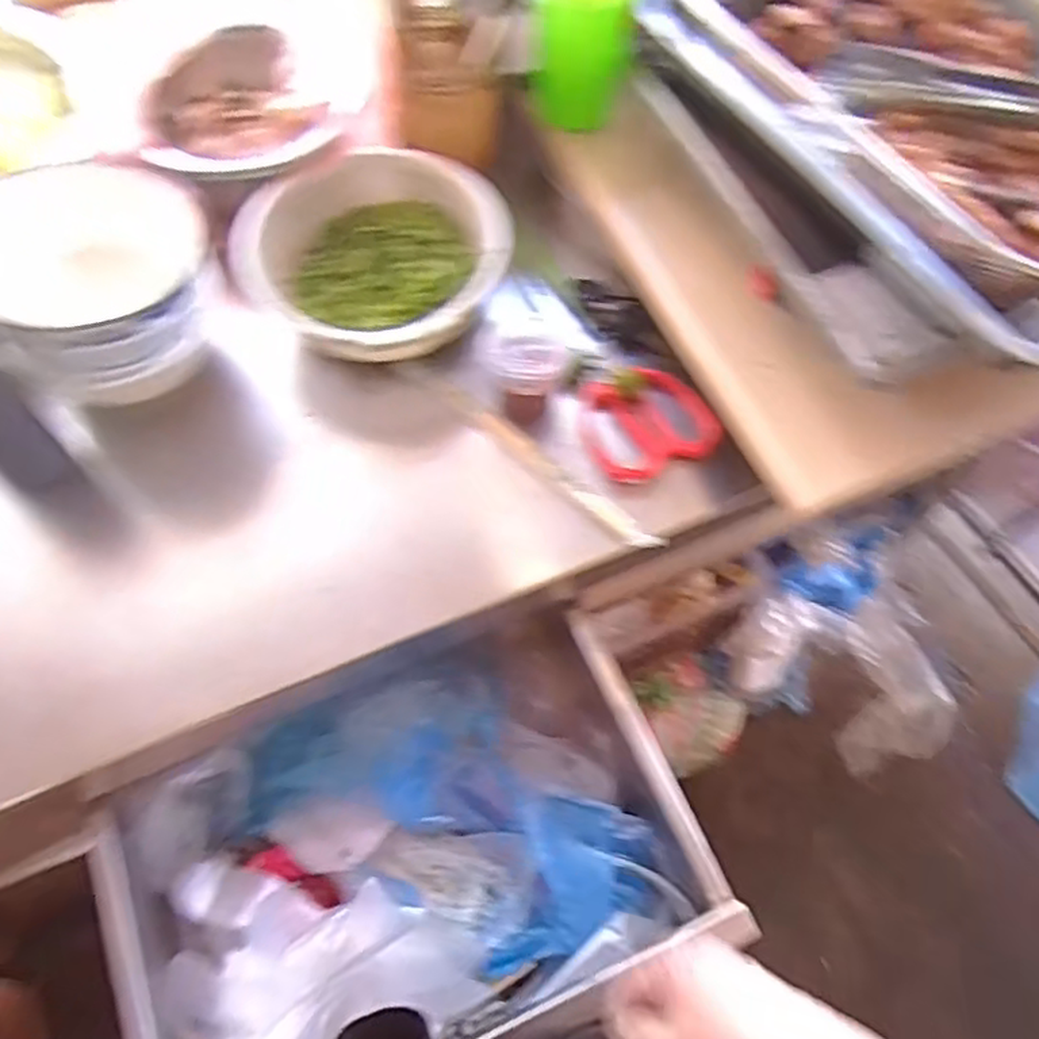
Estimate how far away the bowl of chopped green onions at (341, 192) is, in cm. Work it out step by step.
Endpoints: (229, 255), (513, 255)
Physical size ≈ 22.6 cm
Size in pixels = 513 - 229 = 284 px
Focal length ≈ 770 px
Distance = focal length * physical size / size in pixels = 770 * 22.6 / 284 = 61.3 cm
